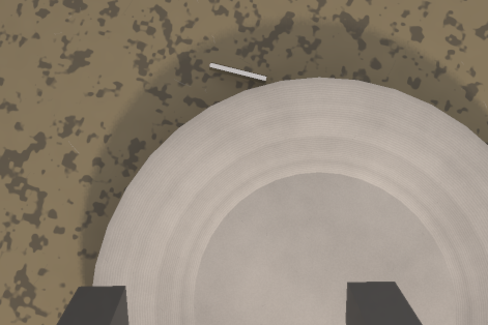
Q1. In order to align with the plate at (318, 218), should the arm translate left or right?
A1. right

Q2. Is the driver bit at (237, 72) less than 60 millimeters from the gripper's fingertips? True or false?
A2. false

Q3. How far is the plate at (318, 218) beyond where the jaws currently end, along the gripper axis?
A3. 113 millimeters

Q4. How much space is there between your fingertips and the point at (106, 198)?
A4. 144 millimeters

